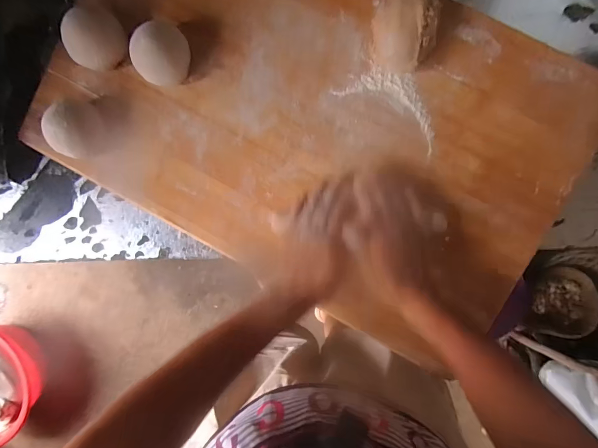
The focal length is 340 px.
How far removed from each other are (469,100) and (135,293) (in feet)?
4.324

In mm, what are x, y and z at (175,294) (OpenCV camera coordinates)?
(-474, 272, 1312)

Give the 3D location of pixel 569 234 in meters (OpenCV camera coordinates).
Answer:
(0.337, 0.013, 0.426)

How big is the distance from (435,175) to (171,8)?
0.396 meters

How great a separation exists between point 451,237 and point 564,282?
976 millimetres

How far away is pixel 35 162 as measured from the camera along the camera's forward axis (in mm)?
503

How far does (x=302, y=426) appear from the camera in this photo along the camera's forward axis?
33.7 centimetres

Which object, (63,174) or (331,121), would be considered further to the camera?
(63,174)

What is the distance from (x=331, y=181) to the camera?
0.419 m

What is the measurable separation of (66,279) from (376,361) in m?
1.340

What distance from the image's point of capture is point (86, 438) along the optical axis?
244mm

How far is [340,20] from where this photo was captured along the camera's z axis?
0.424m

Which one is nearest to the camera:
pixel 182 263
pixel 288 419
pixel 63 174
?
pixel 288 419

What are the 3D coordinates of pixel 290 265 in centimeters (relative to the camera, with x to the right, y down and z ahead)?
(-0.9, 4.6, 38.3)

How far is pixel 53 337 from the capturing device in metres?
1.390

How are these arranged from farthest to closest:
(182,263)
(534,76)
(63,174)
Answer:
(182,263) → (63,174) → (534,76)

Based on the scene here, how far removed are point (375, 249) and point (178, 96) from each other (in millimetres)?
323

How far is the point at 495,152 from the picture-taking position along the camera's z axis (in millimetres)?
413

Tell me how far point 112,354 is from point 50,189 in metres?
1.051

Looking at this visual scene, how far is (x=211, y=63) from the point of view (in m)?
0.444

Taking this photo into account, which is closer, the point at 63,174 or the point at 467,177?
the point at 467,177

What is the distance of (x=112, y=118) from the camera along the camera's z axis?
0.456 m

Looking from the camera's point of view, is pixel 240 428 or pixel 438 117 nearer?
pixel 240 428
